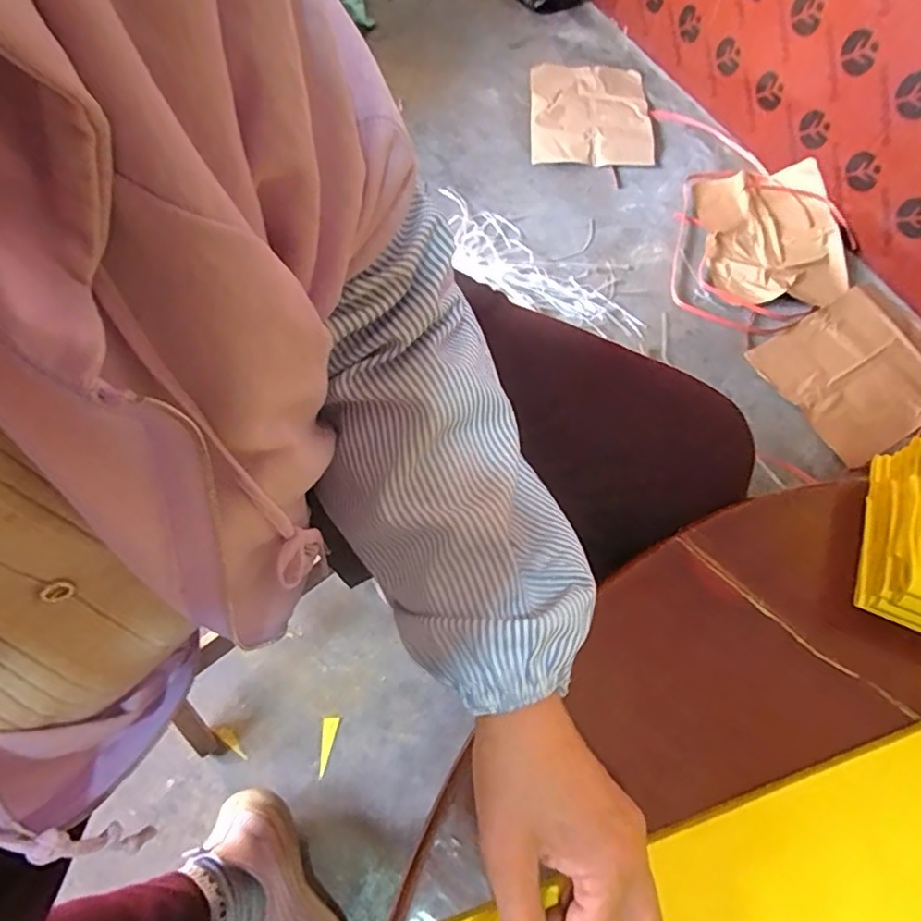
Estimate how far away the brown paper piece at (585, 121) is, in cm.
138.7
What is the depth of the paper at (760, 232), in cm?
120.6
